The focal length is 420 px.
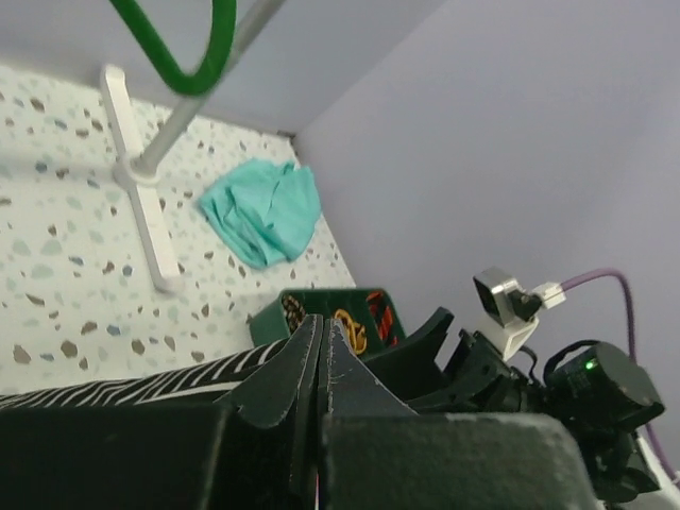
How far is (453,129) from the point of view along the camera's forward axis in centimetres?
82.2

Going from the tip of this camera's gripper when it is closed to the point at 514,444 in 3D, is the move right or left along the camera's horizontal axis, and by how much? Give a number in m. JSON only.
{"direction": "right", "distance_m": 0.021}

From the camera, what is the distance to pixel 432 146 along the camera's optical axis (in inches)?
33.35

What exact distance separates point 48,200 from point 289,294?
0.32 metres

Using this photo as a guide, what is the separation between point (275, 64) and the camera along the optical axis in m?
0.77

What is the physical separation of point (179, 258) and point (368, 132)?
52.8 centimetres

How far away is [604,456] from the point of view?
356 mm

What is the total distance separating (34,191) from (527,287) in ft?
2.49

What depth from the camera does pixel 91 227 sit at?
506mm

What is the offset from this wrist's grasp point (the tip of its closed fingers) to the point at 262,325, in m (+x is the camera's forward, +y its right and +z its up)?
(0.447, -0.112, -0.072)

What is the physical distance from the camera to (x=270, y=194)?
2.591ft

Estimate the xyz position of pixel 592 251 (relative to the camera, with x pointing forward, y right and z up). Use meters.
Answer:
(0.698, 0.417, 0.012)

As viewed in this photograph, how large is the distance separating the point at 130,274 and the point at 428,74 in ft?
2.22

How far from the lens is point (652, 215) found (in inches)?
25.54

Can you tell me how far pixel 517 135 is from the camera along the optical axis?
75.6cm

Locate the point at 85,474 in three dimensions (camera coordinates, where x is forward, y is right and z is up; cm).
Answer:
(3.0, -1.9, -1.6)

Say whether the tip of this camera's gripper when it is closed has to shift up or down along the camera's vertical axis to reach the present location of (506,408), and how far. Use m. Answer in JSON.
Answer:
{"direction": "down", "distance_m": 0.098}

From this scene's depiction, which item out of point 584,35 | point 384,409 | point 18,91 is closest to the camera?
point 384,409

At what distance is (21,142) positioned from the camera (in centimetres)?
48.9

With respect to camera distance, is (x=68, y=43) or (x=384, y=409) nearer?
(x=384, y=409)

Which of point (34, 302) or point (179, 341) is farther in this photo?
point (179, 341)

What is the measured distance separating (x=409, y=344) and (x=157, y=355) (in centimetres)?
30.6

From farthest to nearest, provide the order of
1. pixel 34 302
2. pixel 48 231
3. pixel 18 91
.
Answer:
1. pixel 18 91
2. pixel 48 231
3. pixel 34 302

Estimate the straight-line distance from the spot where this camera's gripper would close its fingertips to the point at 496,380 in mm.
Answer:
206

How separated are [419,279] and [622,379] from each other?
563 millimetres

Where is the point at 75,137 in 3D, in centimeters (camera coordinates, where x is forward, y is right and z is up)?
(54.8, -36.2, 16.2)

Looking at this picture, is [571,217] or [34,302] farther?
[571,217]
